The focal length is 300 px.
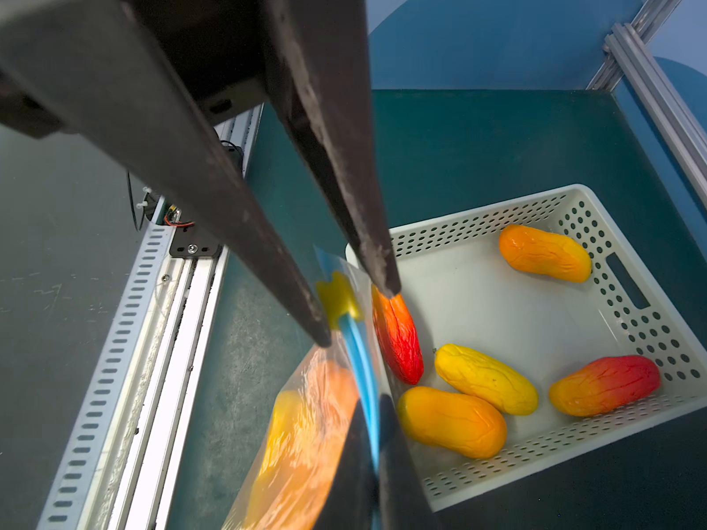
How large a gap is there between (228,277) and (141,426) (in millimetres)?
189

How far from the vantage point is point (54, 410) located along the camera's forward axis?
0.382m

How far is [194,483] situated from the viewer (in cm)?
34.8

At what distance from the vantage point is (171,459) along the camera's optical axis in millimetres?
363

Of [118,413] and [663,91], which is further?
[663,91]

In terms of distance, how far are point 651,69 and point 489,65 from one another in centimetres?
27.8

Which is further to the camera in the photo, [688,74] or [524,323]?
[688,74]

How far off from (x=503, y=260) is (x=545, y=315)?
8.7cm

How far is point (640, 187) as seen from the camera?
485 mm

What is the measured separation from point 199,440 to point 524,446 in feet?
1.188

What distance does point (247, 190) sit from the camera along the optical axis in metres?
0.073

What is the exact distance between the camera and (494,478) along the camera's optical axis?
266 mm

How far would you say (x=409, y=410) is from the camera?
32.5 centimetres

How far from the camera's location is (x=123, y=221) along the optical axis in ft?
1.603

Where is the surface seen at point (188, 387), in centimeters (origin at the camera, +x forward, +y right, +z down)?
(39.1, -20.6, 14.2)

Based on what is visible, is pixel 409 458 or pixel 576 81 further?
pixel 576 81

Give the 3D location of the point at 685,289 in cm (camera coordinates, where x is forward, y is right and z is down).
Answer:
(40.9, 48.0, 3.3)

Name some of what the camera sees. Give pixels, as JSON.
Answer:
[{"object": "bag", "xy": [305, 412]}]
